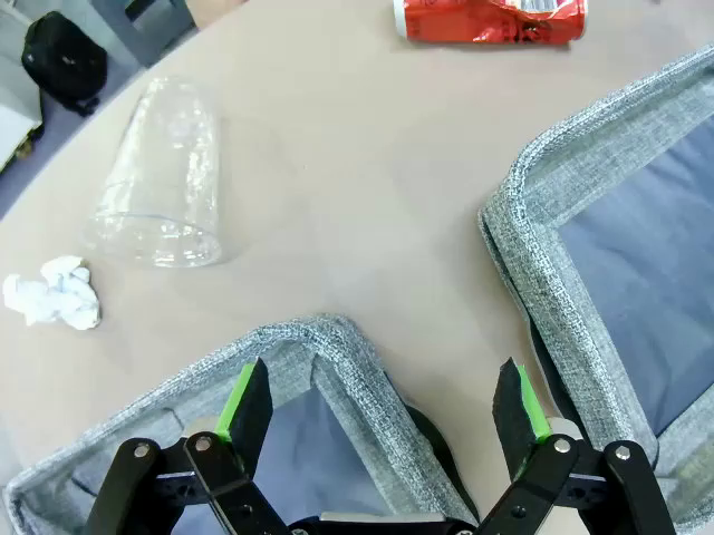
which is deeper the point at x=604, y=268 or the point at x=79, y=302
The point at x=79, y=302

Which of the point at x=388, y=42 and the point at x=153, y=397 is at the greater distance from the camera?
The point at x=388, y=42

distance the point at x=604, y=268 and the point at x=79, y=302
37.4 cm

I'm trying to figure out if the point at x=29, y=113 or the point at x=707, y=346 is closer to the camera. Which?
The point at x=707, y=346

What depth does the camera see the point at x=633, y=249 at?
21.3 cm

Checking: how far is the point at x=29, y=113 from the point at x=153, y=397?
193.2 cm

